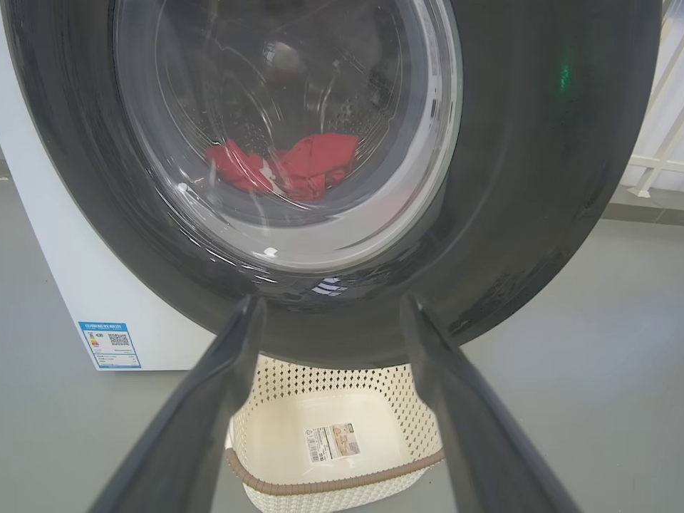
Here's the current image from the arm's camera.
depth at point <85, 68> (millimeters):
291
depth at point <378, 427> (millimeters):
557
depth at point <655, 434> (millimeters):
610
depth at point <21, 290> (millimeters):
700
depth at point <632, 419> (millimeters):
631
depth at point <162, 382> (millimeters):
583
